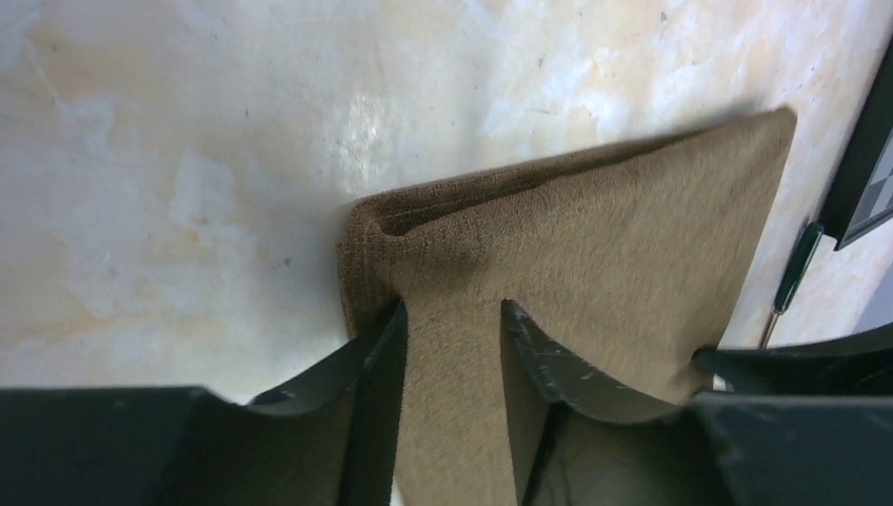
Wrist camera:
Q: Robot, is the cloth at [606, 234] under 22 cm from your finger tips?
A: yes
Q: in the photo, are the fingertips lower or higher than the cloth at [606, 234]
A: lower
